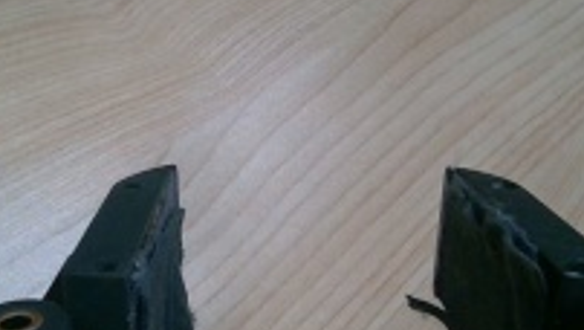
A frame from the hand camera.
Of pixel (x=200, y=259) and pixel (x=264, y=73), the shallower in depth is pixel (x=200, y=259).
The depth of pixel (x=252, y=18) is nine inches.
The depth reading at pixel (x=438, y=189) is eight inches.
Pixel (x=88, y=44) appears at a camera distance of seven inches.
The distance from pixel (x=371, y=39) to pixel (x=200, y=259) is five inches.
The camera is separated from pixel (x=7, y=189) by six inches.
